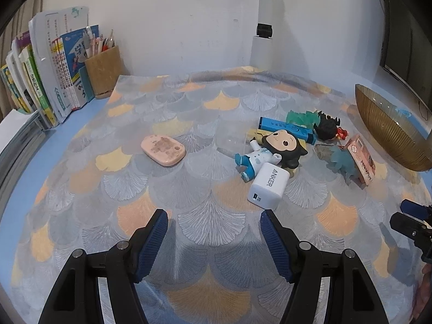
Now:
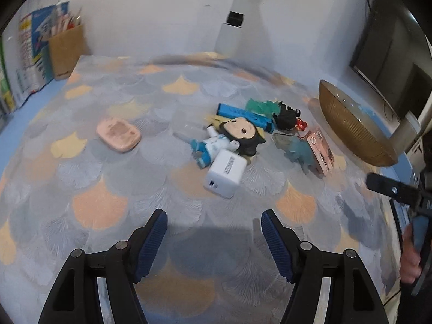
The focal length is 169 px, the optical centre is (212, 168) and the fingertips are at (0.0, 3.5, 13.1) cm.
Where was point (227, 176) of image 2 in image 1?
[269, 189]
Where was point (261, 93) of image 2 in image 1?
[301, 104]
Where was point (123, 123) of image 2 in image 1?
[167, 139]
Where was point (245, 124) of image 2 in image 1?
[287, 137]
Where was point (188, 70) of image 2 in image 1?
[227, 85]
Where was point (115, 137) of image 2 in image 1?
[160, 152]
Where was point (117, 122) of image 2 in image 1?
[161, 138]
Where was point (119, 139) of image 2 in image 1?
[164, 154]
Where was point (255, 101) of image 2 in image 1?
[295, 113]
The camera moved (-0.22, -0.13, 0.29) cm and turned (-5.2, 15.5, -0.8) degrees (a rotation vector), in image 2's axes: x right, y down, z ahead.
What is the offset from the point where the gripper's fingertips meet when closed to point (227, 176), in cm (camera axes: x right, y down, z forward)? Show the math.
Match in image 1: (269, 189)
Lens distortion: small
Without the rotation = (269, 189) rotated by (5.2, -15.5, 0.8) degrees = (221, 173)
Disparity in x = 221 − 227 = -6 px, too small to triangulate
Estimated depth ≈ 12.7 cm
Right of the camera = (x − centre x) × depth ÷ focal length = (227 − 212) × 12.7 ÷ 169 = 1.1 cm
Down from the camera = (y − centre y) × depth ÷ focal length = (176 − 168) × 12.7 ÷ 169 = 0.6 cm
Offset = (right, down, depth) − fingertips = (1.1, 0.6, 12.7) − (0.0, 3.5, 13.1) = (1.1, -2.9, -0.4) cm
Between the fingers? no
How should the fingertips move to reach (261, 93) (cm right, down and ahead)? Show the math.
Match in image 1: (301, 104)
Lens distortion: too large to triangulate
Estimated depth ≈ 28.1 cm
Right of the camera ≈ 9.2 cm
Down from the camera ≈ -13.9 cm
Offset = (right, down, depth) − fingertips = (9.2, -13.9, 28.1) − (0.0, 3.5, 13.1) = (9.2, -17.4, 15.0) cm
Between the fingers? no
